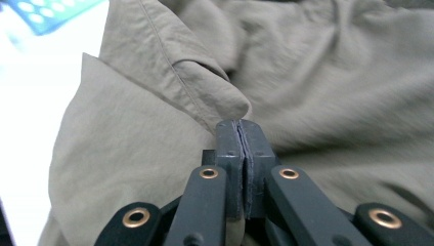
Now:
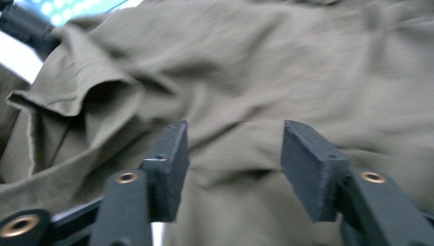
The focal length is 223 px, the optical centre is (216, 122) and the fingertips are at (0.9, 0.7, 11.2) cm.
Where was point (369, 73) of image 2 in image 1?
[321, 63]
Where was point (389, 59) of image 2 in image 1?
[340, 52]
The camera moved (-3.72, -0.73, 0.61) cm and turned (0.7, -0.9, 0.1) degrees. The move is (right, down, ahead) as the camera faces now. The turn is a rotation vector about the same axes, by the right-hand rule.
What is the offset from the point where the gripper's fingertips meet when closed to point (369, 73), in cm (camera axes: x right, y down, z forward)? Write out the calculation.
In image 1: (321, 63)
Lens distortion: small
With the camera's turn undone = (321, 63) rotated by (-0.7, 0.9, -0.1) degrees = (325, 65)
Disparity in x = 325 - 369 = -44 px
Pixels from centre = 325 - 216 = 109 px
Depth = (focal length * move right - pixels from centre * move ahead) / disparity = (223 * (-3.72) - 109 * 0.61) / (-44) = (-829.56 - 66.49) / (-44) = -896.05 / (-44) = 20.4 cm
Right of the camera: about 14.1 cm
Down from the camera: about -4.6 cm
From the fingertips = (right, down, depth) - fingertips = (14.1, -4.6, 20.4) - (0.9, 0.7, 11.2) = (13.2, -5.3, 9.2) cm
Would the fingertips close on that exact spot? no
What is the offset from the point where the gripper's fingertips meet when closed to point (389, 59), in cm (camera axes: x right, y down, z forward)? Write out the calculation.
In image 1: (340, 52)
Lens distortion: small
With the camera's turn undone = (340, 52) rotated by (-0.7, 0.9, -0.1) degrees = (344, 54)
Disparity in x = 344 - 389 = -45 px
Pixels from centre = 344 - 216 = 128 px
Depth = (focal length * move right - pixels from centre * move ahead) / disparity = (223 * (-3.72) - 128 * 0.61) / (-45) = (-829.56 - 78.08) / (-45) = -907.64 / (-45) = 20.2 cm
Right of the camera = (x - centre x) * depth / focal length = (389 - 216) * 20.2 / 223 = 15.7 cm
Down from the camera = (y - centre y) * depth / focal length = (59 - 122) * 20.2 / 223 = -5.7 cm
From the fingertips = (right, down, depth) - fingertips = (15.7, -5.7, 20.2) - (0.9, 0.7, 11.2) = (14.8, -6.4, 9.0) cm
Would the fingertips close on that exact spot? no
